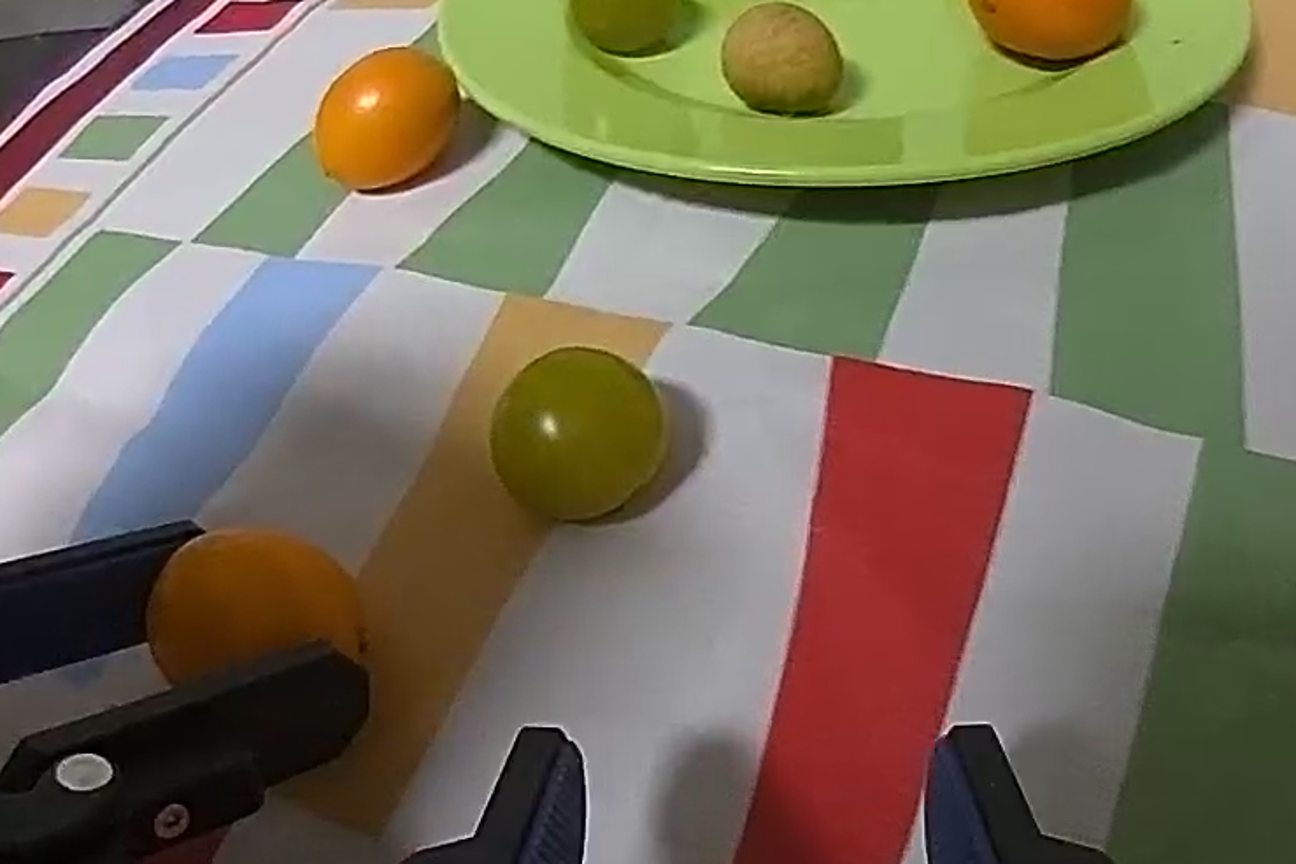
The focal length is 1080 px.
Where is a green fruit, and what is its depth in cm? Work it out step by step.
Pixel: (577, 437)
Endpoints: (514, 496), (639, 371)
Size in the image = √((639 - 514)² + (496 - 371)²) = 177 px
True size ≈ 2.9 cm
Depth = focal length × true size / size in the image = 1080 × 2.9 / 177 = 17.7 cm
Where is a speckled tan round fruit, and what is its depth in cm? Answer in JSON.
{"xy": [783, 65], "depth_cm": 22.8}
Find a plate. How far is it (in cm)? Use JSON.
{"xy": [937, 104], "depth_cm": 24.2}
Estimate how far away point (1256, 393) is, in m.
0.18
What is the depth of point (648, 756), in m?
0.15
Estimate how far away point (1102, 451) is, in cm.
18.0
